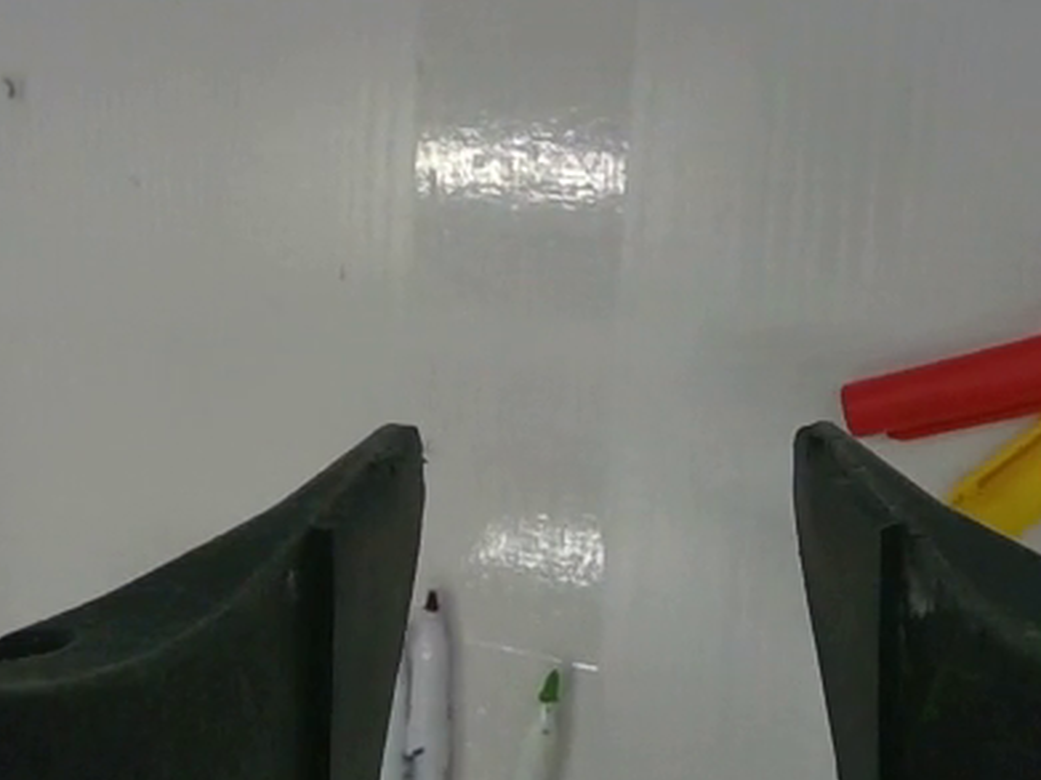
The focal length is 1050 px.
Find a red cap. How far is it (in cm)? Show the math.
Pixel: (1007, 382)
Opposite edges: (951, 357), (968, 424)
Size in pixels = sqrt((968 - 951)**2 + (424 - 357)**2) = 69 px
Physical size ~ 1.3 cm
Depth = focal length * physical size / size in pixels = 1050 * 1.3 / 69 = 19.8 cm
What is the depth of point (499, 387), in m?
0.23
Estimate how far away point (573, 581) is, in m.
0.23
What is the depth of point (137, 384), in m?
0.26
